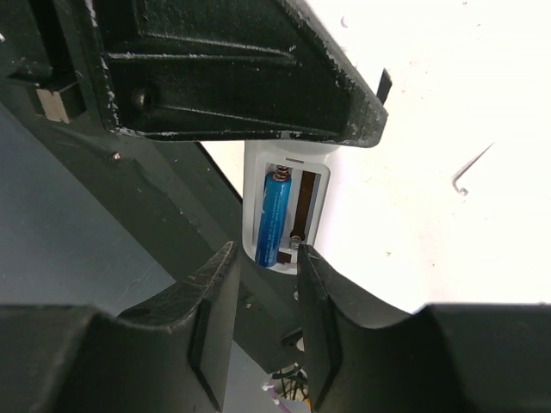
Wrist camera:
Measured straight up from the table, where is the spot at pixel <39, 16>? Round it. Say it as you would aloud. twenty-four centimetres
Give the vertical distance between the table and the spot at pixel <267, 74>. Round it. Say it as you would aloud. twenty-three centimetres
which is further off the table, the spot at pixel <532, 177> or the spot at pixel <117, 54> the spot at pixel <117, 54>
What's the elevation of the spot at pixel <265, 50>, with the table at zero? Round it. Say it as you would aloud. twenty-three centimetres
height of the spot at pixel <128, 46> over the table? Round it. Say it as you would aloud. twenty-four centimetres
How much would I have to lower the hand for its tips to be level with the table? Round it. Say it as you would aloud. twenty-one centimetres
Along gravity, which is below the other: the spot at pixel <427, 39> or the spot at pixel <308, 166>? the spot at pixel <427, 39>
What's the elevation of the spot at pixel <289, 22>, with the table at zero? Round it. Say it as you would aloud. twenty-four centimetres
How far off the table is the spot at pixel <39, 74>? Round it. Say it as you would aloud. twenty-four centimetres
